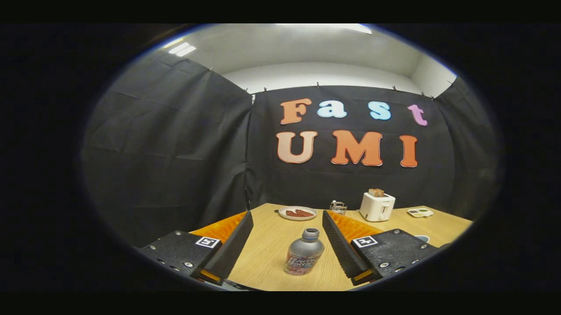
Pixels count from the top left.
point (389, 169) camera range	82.0 cm
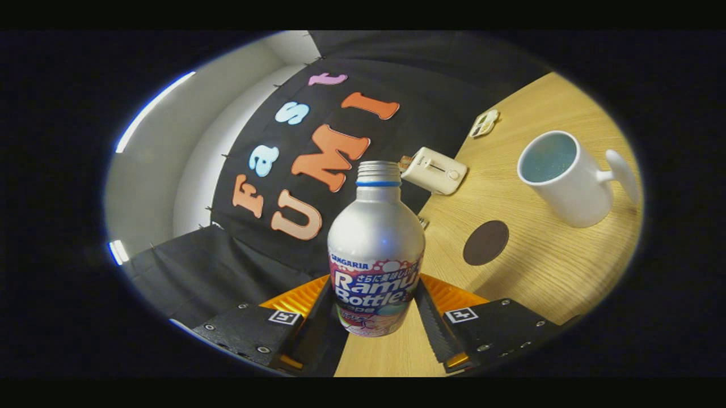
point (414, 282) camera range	12.0 cm
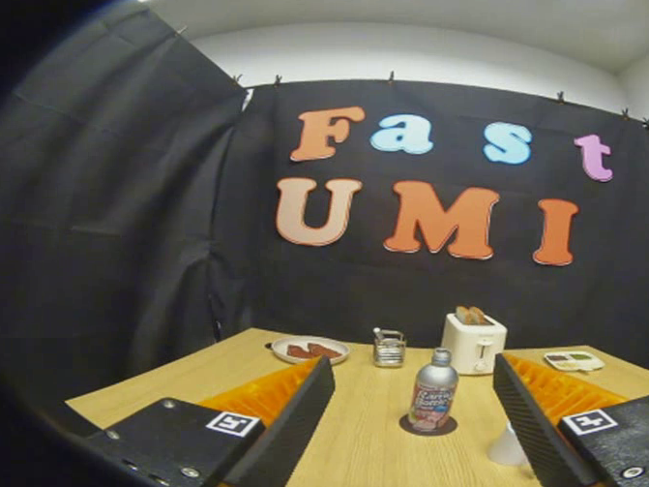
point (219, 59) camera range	151.0 cm
